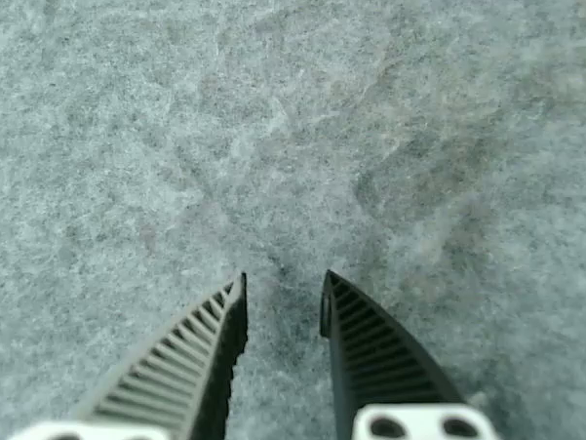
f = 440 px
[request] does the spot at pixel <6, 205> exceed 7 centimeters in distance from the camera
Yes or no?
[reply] yes
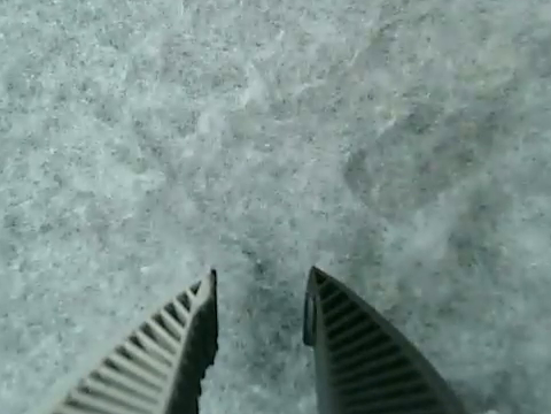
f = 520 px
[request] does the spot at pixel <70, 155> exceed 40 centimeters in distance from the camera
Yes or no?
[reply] no
